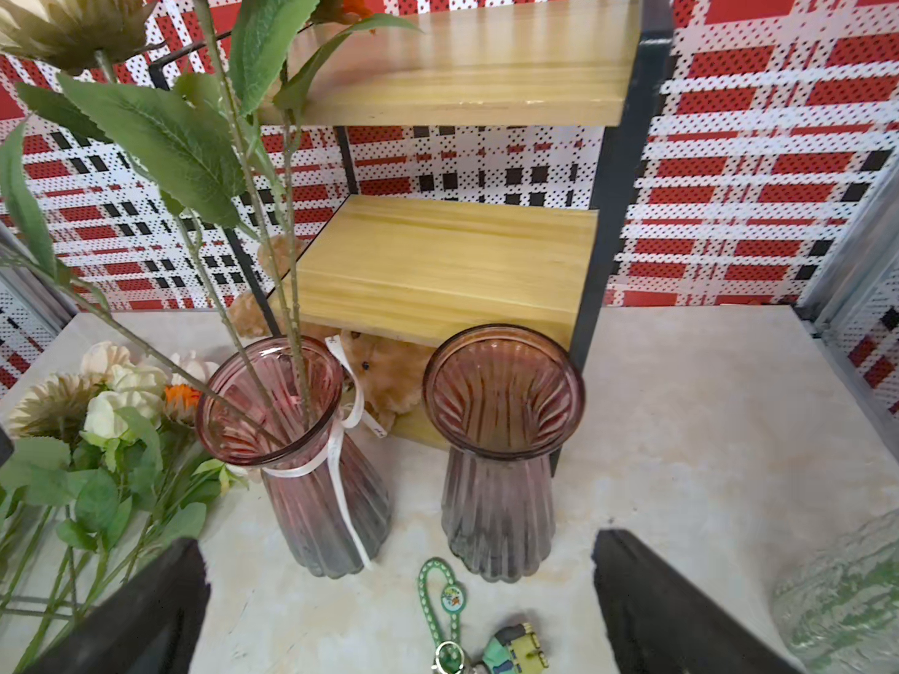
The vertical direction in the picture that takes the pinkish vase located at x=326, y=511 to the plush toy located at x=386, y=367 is up.
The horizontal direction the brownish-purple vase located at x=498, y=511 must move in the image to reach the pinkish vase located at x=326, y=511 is left.
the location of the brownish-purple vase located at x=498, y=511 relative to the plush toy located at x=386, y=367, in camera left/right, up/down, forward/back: 8.4 cm to the right, 8.8 cm down and 13.0 cm back
